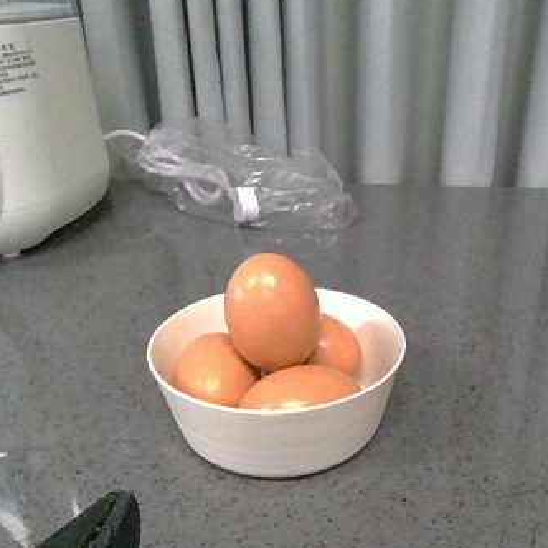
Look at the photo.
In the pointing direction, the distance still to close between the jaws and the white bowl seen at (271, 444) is 5.6in.
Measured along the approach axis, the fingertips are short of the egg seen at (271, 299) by 7.1in.
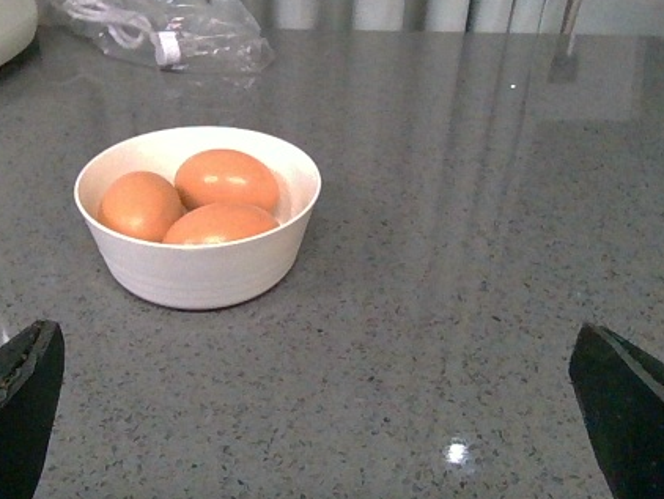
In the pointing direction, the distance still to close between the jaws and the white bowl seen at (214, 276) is 5.6in.
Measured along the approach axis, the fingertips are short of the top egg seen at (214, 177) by 8.3in.
